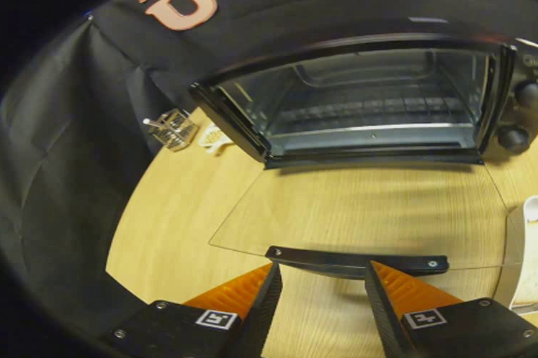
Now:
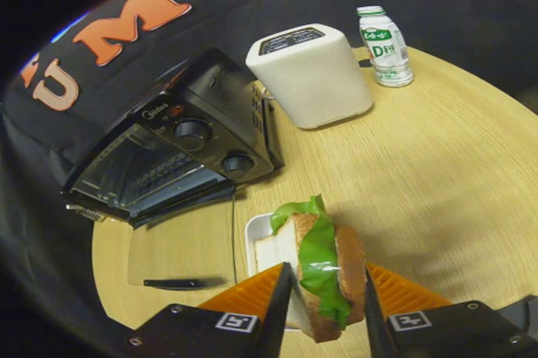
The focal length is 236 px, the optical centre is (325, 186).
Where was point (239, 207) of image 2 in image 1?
[465, 180]
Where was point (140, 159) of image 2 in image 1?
[298, 89]
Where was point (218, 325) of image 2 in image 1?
on the gripper
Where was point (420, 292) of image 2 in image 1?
on the gripper
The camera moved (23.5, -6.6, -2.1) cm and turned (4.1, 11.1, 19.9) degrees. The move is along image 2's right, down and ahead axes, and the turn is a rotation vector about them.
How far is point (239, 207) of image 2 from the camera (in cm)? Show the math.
Match in image 1: (465, 180)
Lens distortion: too large to triangulate
Depth by eye ≈ 30.4 cm
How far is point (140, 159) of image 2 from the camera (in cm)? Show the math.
Match in image 1: (298, 89)
Lens distortion: too large to triangulate
Depth by eye ≈ 42.0 cm
